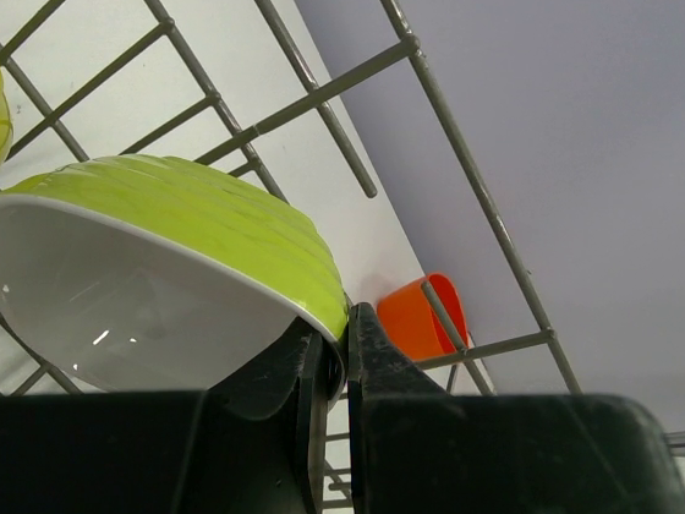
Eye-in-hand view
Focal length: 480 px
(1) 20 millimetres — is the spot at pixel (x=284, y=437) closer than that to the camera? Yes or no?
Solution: no
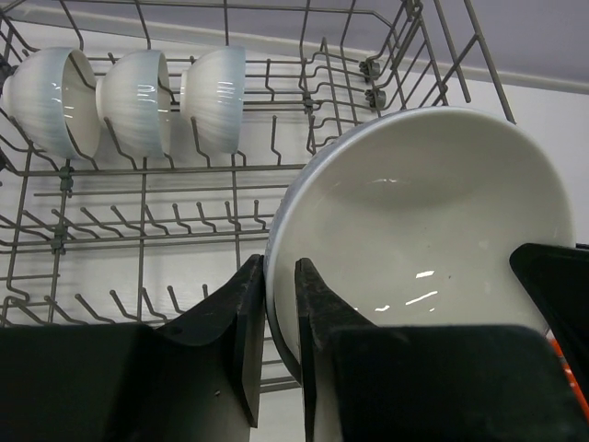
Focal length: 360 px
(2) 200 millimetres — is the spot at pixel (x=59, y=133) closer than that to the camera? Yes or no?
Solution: no
